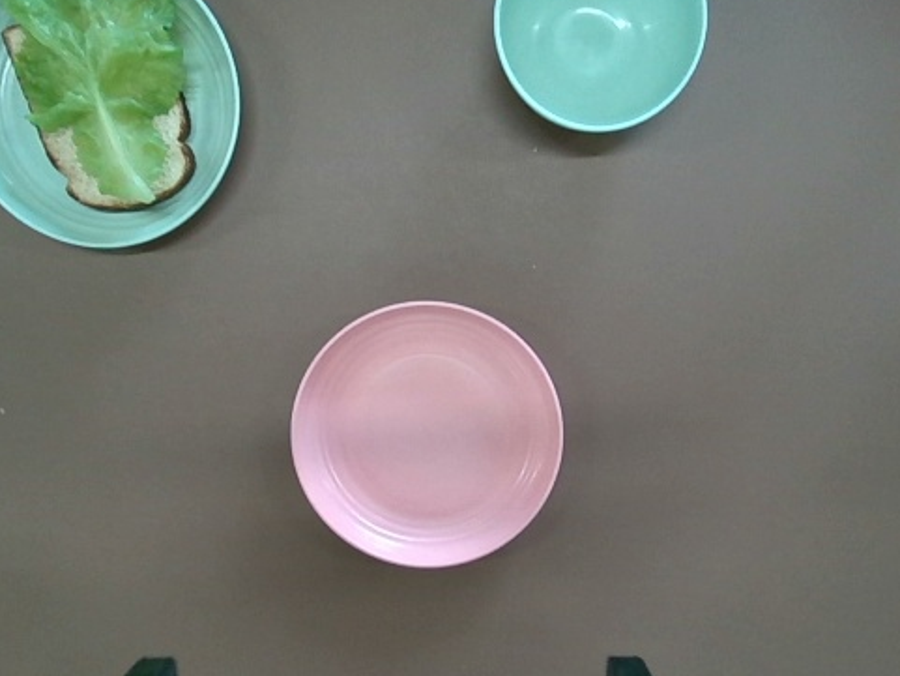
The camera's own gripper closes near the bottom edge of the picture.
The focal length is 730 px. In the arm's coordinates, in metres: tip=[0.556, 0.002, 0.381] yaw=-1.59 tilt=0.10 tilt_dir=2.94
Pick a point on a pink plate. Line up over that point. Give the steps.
Pink plate: pixel (427, 420)
Where the gripper would land: (436, 385)
Gap right in the image: about -0.007 m
Gap up in the image: about -0.026 m
Image right, in the arm's axes = (cos(yaw), sin(yaw)) = (cos(-1.59), sin(-1.59)) = (-0.019, -1.000)
Image up, in the arm's axes = (-sin(yaw), cos(yaw)) = (1.000, -0.019)
Move = gap right * image right + gap up * image up = -0.007 * (-0.019, -1.000) + (-0.026) * (1.000, -0.019) = (-0.026, 0.007) m
Goal = tip + move = (0.556, 0.002) + (-0.026, 0.007) = (0.530, 0.009) m
Distance to move = sqrt((-0.026)^2 + 0.007^2) = 0.027 m
Already lined up (within 0.02 m)? 0.027 >= 0.02, so no
